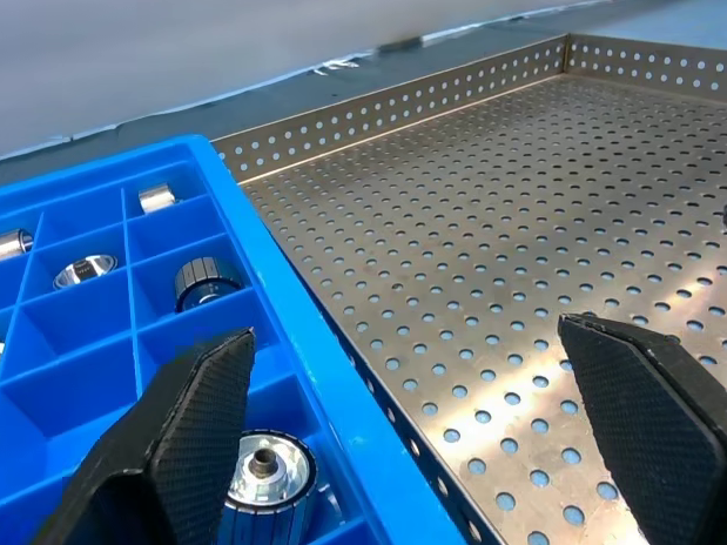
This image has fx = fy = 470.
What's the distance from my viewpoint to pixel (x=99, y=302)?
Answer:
~23.3 centimetres
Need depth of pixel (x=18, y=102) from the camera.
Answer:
~55.2 centimetres
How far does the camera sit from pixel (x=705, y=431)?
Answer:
~6.3 centimetres
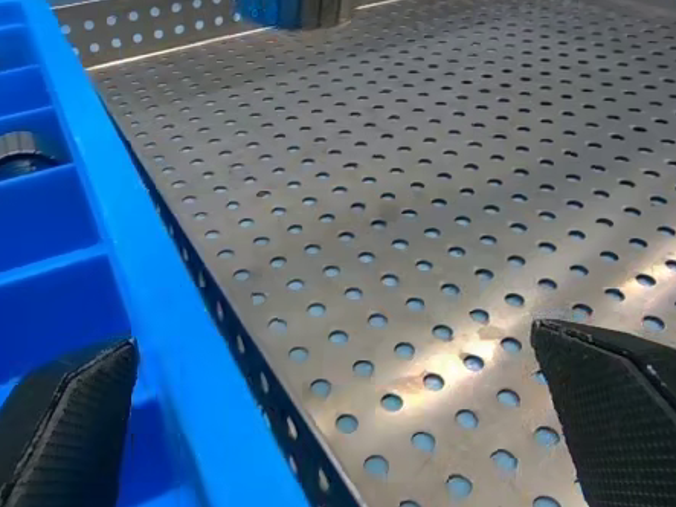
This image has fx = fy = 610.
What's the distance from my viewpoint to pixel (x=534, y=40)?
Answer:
~44.6 centimetres
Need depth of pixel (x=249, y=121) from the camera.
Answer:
~35.0 centimetres
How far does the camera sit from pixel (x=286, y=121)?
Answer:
~35.0 centimetres
